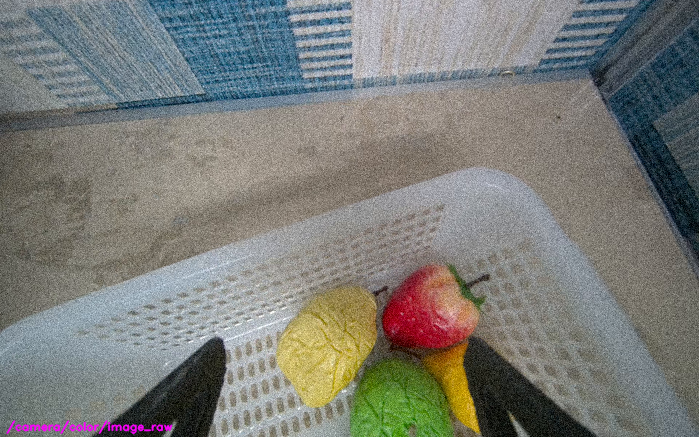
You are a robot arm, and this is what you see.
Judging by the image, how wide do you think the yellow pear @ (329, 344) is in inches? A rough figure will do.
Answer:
Close to 2in.
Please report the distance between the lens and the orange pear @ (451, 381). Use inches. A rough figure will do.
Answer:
The orange pear @ (451, 381) sits about 7in away.
